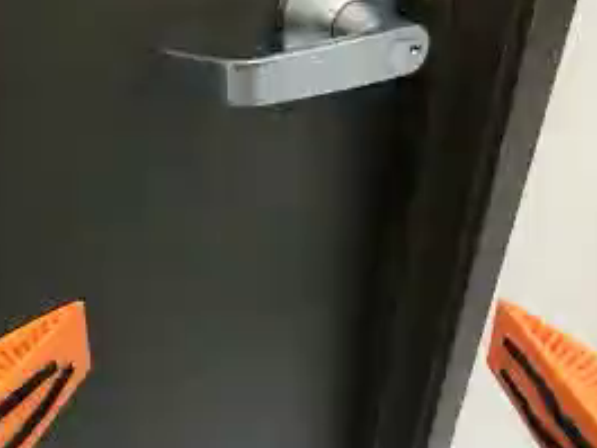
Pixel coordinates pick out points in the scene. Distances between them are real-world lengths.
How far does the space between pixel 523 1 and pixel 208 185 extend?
212 millimetres

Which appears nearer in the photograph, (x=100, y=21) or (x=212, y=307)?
(x=100, y=21)

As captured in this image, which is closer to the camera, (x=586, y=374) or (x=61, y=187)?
(x=586, y=374)

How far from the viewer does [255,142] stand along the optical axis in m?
0.34

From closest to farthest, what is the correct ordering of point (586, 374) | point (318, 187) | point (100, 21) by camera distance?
1. point (586, 374)
2. point (100, 21)
3. point (318, 187)

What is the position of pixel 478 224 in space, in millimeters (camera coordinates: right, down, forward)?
(123, -1, 373)

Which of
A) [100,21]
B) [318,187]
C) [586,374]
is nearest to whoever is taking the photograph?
[586,374]

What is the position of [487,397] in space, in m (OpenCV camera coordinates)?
(0.192, 0.176, 0.567)

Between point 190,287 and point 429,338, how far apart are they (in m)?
0.20

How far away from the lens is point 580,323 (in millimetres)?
607

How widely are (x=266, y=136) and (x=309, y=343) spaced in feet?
0.69

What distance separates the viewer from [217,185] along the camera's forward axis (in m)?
0.34

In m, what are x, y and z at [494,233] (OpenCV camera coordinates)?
(0.137, 0.005, 0.383)

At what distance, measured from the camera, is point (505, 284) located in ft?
1.51

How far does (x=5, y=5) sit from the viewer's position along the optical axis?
9.15 inches

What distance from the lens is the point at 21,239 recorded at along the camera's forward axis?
0.963 feet

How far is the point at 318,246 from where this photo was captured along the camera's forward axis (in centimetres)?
42.3

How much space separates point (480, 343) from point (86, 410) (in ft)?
1.02

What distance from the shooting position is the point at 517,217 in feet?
1.36

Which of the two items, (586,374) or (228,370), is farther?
(228,370)

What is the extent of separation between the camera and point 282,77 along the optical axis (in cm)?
25.2

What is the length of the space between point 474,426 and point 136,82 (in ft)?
1.64

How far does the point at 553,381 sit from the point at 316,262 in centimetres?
28.9
